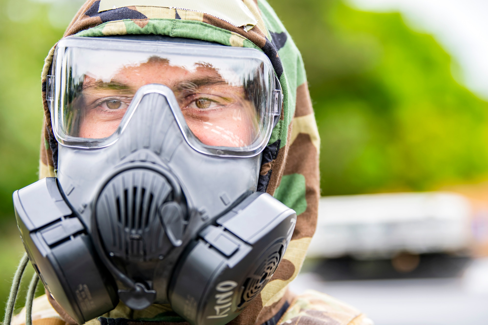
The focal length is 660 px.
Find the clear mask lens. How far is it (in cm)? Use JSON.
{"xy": [181, 68], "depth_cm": 49.8}
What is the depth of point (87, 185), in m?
0.458
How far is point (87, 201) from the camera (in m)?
0.451
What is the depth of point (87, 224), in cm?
44.6
